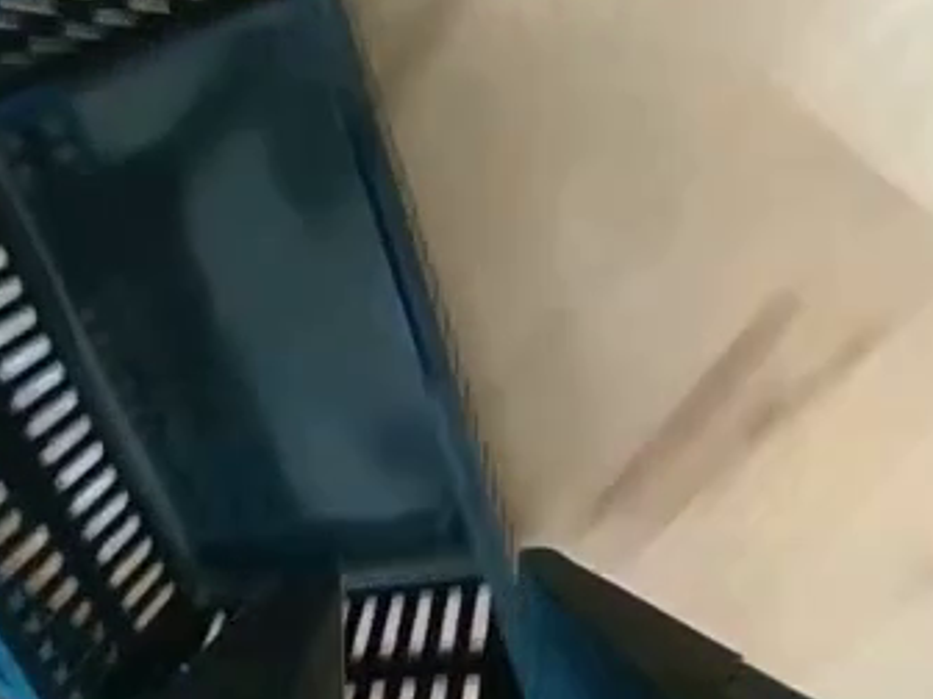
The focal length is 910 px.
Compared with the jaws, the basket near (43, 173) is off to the left.
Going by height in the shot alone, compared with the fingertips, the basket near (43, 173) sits higher.
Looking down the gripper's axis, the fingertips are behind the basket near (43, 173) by 9 centimetres.
